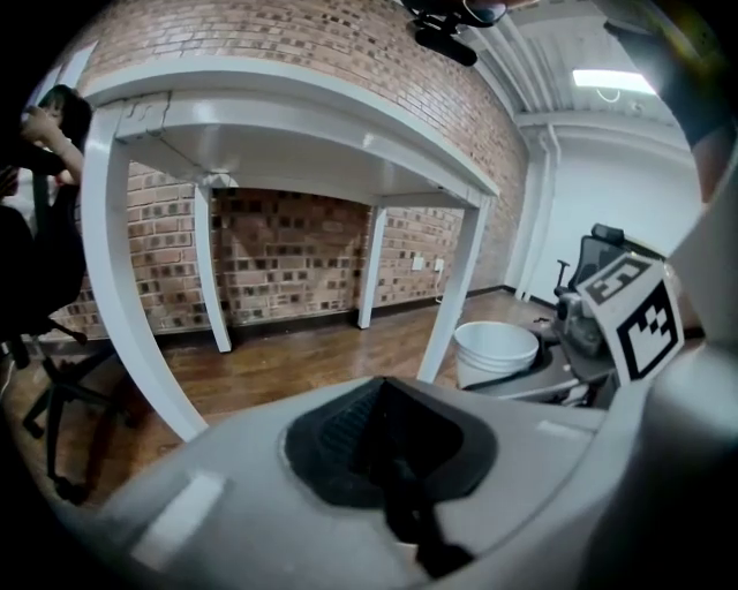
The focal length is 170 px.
depth to the brick wall @ 290,248 - 65.6 cm
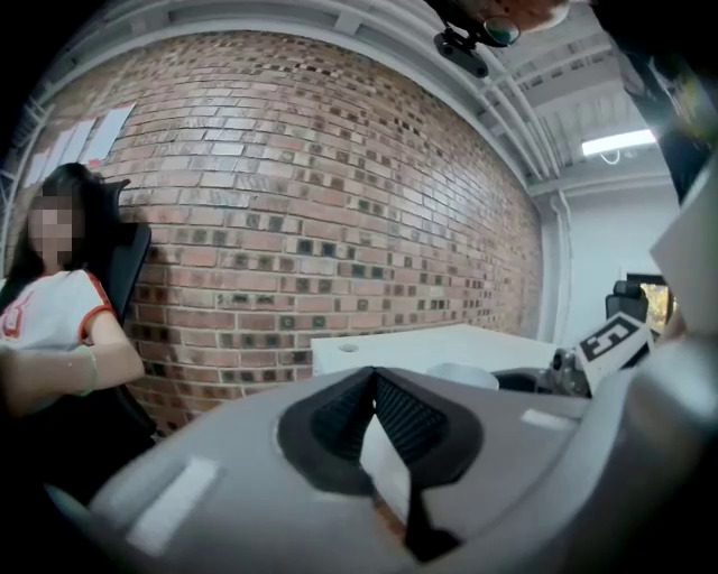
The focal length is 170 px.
depth to the brick wall @ 336,203 - 50.4 cm
